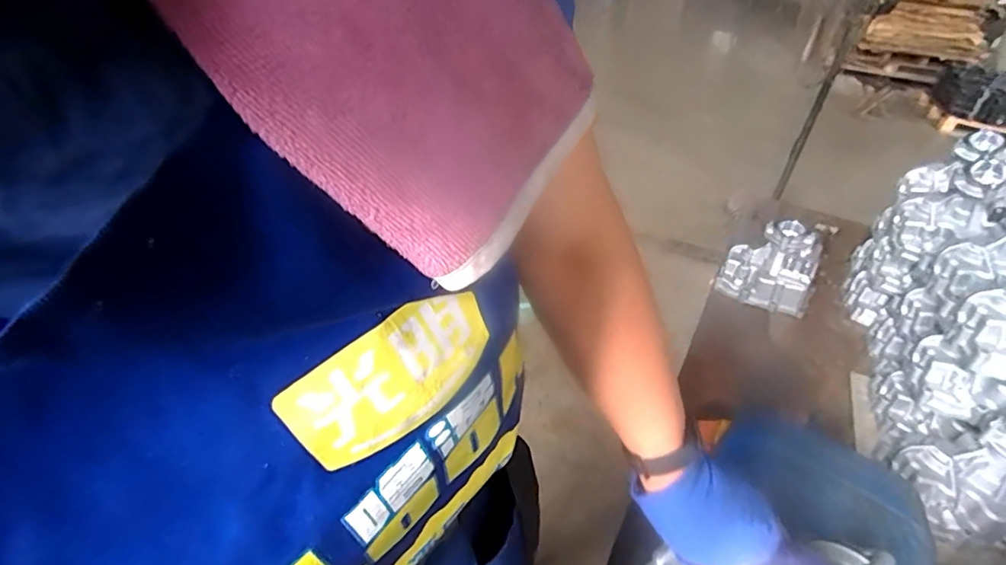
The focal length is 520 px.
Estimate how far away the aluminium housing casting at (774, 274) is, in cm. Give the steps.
Edge pixels: (728, 250), (816, 274)
True size ~ 24.0 cm
Size in the image = sqrt((816 - 728)**2 + (274 - 250)**2) = 91 px
Depth = focal length * true size / size in the image = 520 * 24.0 / 91 = 137.1 cm
